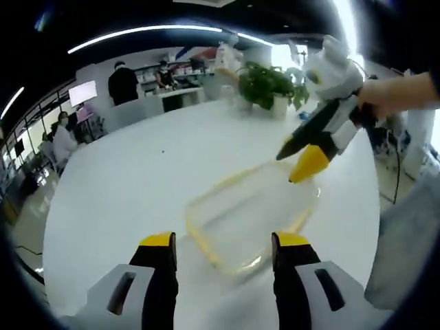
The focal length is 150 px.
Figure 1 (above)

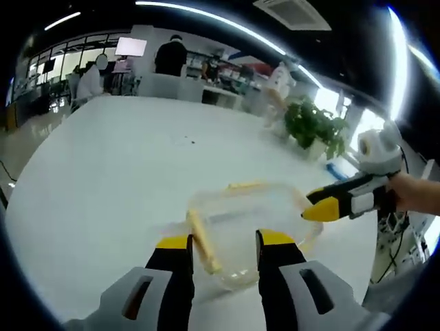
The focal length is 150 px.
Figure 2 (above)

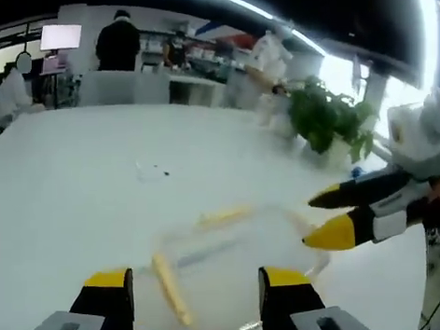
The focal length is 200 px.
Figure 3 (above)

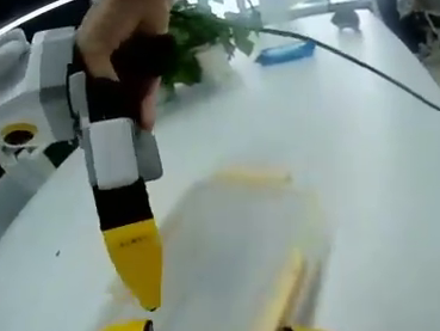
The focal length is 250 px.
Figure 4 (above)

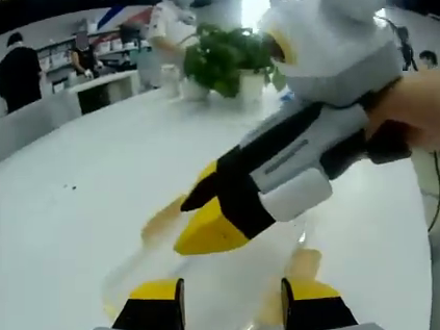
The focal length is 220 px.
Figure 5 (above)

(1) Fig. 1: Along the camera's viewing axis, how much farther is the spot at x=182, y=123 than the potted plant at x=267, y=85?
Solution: roughly 3.8 in
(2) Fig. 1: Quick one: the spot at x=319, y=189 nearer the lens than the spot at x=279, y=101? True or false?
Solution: true
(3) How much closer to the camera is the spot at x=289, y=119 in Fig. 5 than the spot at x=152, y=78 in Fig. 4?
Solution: 0.8 in
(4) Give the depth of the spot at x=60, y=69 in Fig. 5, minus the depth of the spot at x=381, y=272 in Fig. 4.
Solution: 103.9 in
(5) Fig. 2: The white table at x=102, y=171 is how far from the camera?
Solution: roughly 7.9 in
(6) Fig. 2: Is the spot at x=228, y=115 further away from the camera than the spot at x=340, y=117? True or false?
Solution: true
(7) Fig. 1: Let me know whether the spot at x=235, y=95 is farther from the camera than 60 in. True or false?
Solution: false
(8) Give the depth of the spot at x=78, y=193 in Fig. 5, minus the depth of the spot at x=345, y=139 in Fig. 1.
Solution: 9.2 in
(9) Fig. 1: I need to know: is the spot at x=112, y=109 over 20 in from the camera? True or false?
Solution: true
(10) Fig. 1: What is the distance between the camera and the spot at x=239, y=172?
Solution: roughly 12.8 in
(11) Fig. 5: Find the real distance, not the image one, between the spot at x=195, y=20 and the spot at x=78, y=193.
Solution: roughly 57.6 in
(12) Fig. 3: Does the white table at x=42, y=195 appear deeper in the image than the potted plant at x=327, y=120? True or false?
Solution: false
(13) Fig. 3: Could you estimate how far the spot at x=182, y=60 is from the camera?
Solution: roughly 123.2 in
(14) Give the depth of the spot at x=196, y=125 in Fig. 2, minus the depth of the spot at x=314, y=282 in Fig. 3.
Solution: 12.2 in
